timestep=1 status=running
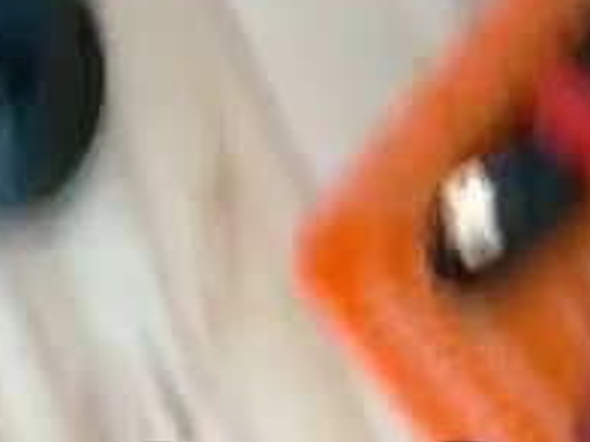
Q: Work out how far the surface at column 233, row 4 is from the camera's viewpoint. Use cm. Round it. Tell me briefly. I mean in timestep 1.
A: I'd estimate 36 cm.
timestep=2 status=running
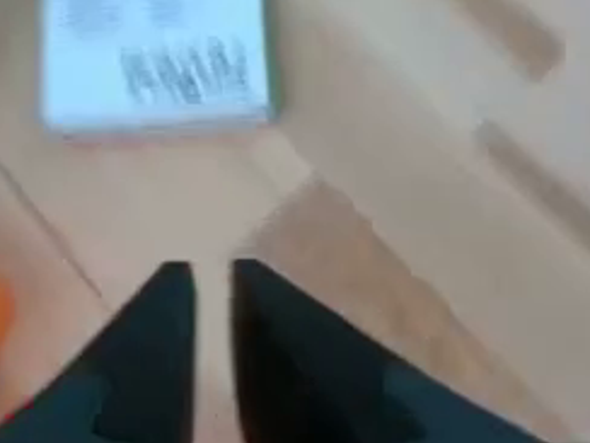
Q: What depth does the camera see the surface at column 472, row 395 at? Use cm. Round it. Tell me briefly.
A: Roughly 27 cm from the viewpoint.
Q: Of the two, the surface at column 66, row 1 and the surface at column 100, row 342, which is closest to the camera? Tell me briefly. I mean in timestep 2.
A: The surface at column 100, row 342 is in front.
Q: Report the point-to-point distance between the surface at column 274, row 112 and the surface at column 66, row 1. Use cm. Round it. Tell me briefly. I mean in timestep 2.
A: ~9 cm
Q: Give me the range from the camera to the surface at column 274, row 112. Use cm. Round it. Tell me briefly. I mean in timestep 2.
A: About 29 cm.
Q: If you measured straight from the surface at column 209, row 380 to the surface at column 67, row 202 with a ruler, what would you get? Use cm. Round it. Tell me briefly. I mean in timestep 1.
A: approx 10 cm
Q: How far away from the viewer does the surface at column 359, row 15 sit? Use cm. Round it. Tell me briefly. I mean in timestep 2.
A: Maybe 30 cm.
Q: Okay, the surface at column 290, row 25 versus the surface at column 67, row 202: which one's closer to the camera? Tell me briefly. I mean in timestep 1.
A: The surface at column 290, row 25, by the look of it.
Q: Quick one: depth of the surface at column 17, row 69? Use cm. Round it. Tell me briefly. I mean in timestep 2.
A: About 31 cm.
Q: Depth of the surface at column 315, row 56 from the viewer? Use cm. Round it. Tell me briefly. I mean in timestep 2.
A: Approximately 30 cm.
